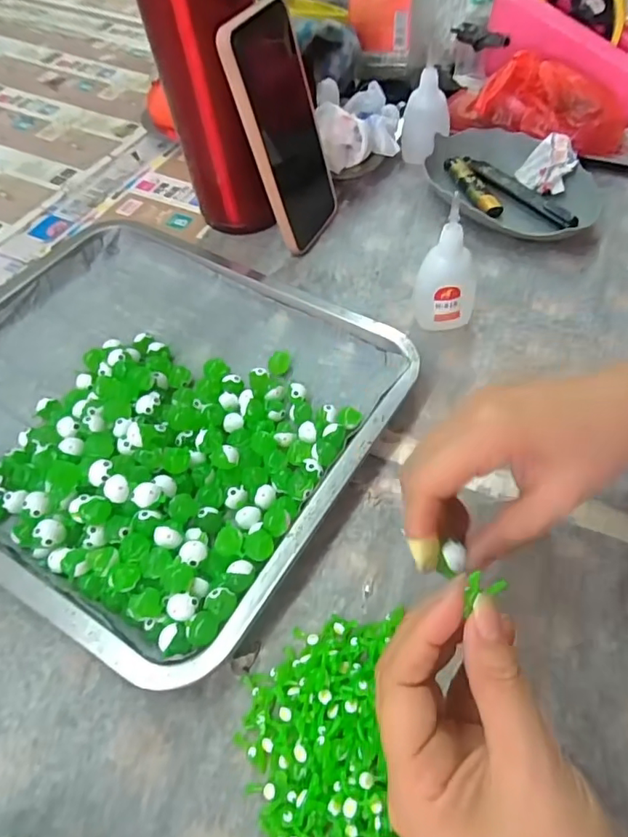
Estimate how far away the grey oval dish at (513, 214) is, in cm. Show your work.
Edges: (434, 145), (595, 225)
True span ≈ 16.4 cm
Span in the image = √((595 − 434)² + (225 − 145)²) = 180 px
Focal length ≈ 530 px
Depth = focal length × true span / span in the image = 530 × 16.4 / 180 = 48.3 cm
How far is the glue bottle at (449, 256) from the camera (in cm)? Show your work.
Edges: (454, 195), (453, 330)
True span ≈ 9.5 cm
Span in the image = √((454 − 453)² + (330 − 195)²) = 135 px
Depth = focal length × true span / span in the image = 530 × 9.5 / 135 = 37.3 cm
